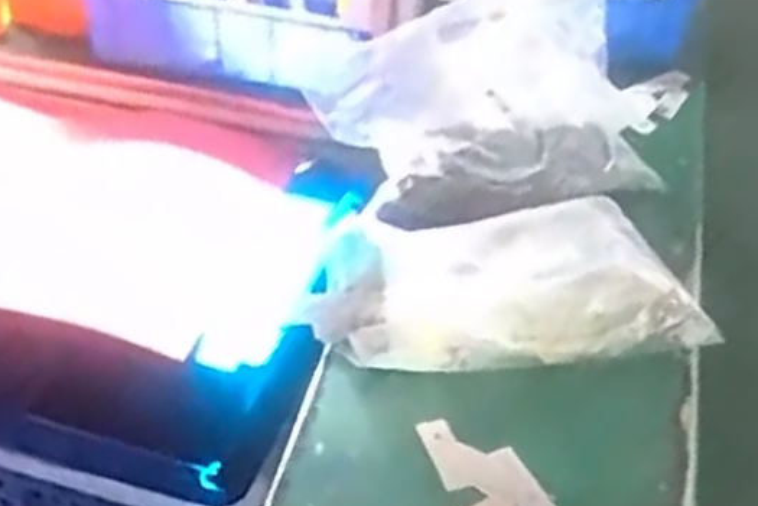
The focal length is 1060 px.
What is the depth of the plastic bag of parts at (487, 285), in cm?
82.1
